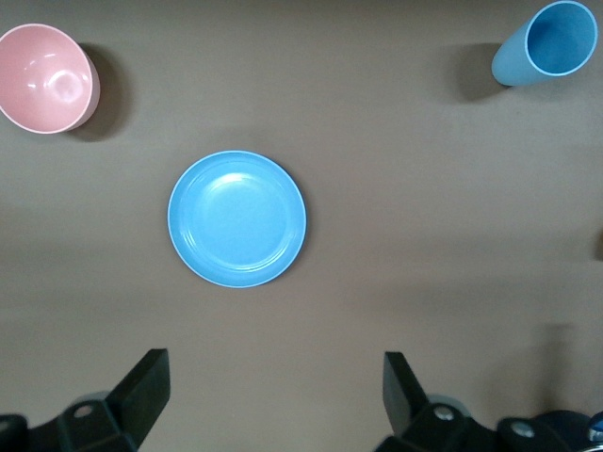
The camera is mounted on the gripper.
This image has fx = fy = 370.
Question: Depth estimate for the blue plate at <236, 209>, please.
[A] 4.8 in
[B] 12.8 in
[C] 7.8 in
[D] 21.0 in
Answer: [D] 21.0 in

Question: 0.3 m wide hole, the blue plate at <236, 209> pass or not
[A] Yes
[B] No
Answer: [A] Yes

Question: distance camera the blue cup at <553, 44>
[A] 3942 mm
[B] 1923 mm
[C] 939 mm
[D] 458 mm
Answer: [D] 458 mm

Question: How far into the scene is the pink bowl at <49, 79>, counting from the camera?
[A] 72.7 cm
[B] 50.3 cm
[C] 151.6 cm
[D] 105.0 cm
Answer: [B] 50.3 cm

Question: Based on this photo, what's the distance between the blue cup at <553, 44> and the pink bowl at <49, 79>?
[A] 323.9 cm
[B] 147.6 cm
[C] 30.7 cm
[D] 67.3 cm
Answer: [D] 67.3 cm

